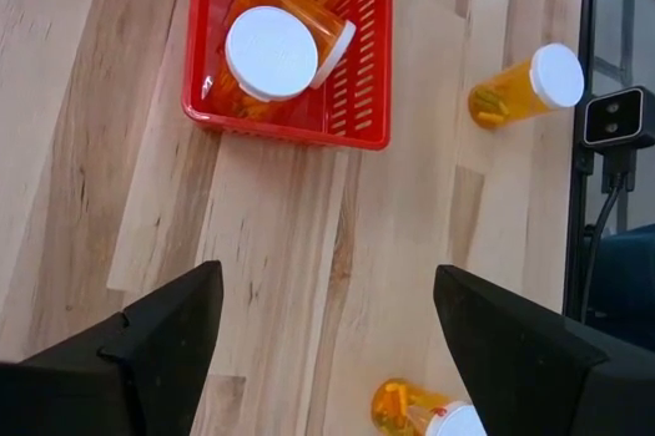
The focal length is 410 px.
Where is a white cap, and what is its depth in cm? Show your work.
Position in the image: (272, 49)
Opposite edges: (236, 20), (305, 89)
Span in the image = √((305 - 236)² + (89 - 20)²) = 98 px
Physical span ≈ 4.5 cm
Distance from the camera = focal length × physical span / span in the image = 410 × 4.5 / 98 = 18.8 cm
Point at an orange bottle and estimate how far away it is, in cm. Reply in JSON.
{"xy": [333, 30], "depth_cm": 23.3}
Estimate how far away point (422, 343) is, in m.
0.29
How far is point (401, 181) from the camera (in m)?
0.30
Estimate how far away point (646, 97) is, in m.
0.33
